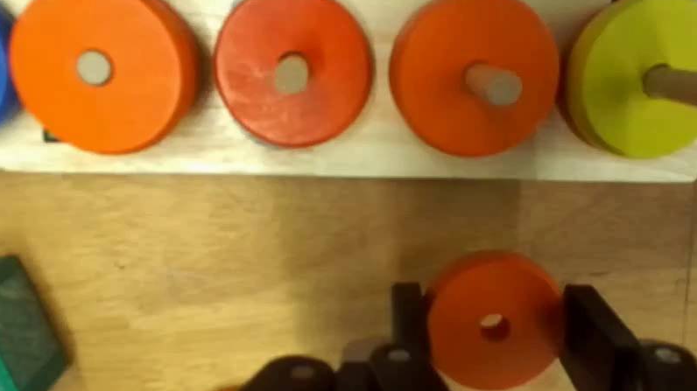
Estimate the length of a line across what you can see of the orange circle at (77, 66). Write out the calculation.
Real size ≈ 3.8 cm
Edge pixels: (11, 66), (195, 66)
Size in the image = 195 − 11 = 184 px
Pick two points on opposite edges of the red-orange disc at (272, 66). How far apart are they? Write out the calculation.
Real size ≈ 3.6 cm
Edge pixels: (214, 66), (371, 66)
Size in the image = 371 − 214 = 157 px
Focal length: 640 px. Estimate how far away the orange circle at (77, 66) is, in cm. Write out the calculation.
Depth = focal length × real size / size in the image = 640 × 3.8 / 184 = 13.2 cm
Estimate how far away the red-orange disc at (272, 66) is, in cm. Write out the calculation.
Depth = focal length × real size / size in the image = 640 × 3.6 / 157 = 14.7 cm
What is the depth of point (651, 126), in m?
0.147
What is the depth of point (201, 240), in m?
0.184
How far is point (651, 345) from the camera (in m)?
0.130
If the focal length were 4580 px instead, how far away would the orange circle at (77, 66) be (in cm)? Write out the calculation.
Depth = focal length × real size / size in the image = 4580 × 3.8 / 184 = 94.6 cm
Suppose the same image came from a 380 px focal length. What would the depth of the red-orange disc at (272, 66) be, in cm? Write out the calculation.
Depth = focal length × real size / size in the image = 380 × 3.6 / 157 = 8.7 cm
